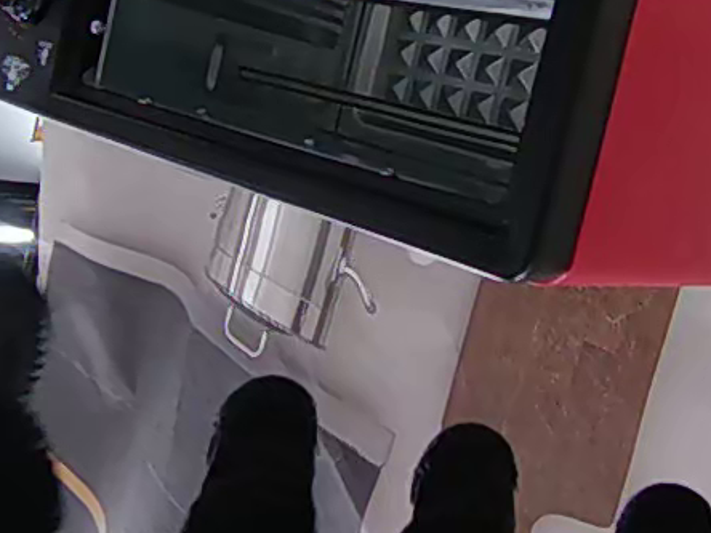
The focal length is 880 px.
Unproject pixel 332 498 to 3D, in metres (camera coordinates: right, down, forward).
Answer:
(-0.016, 0.191, 0.758)

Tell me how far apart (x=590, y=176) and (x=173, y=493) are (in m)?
0.81

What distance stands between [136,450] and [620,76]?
2.895 feet

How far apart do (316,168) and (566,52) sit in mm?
103

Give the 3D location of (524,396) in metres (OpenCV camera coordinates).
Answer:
(0.118, 0.089, 0.605)

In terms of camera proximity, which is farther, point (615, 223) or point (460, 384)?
point (460, 384)

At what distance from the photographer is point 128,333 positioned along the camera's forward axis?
1030mm

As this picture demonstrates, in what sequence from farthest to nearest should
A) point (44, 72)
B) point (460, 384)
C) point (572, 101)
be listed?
point (460, 384) > point (44, 72) > point (572, 101)

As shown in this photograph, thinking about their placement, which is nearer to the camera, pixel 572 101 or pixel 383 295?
pixel 572 101

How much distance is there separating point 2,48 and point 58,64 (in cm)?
4.9

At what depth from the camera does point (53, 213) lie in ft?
3.83

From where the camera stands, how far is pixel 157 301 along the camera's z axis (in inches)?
38.71

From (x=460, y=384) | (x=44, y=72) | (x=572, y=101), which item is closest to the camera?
(x=572, y=101)

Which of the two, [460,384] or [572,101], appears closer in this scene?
[572,101]

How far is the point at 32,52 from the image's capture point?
409mm

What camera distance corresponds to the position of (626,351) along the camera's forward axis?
0.56 metres

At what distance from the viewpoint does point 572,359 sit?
57.7cm

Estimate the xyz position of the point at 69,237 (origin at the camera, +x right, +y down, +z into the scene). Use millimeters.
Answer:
(-348, -40, 1138)

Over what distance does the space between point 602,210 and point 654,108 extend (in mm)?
36

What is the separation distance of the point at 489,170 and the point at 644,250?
5.6 cm

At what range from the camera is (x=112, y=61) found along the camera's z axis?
1.315 feet

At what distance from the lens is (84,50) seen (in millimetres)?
400

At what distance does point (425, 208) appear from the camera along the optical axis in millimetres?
262
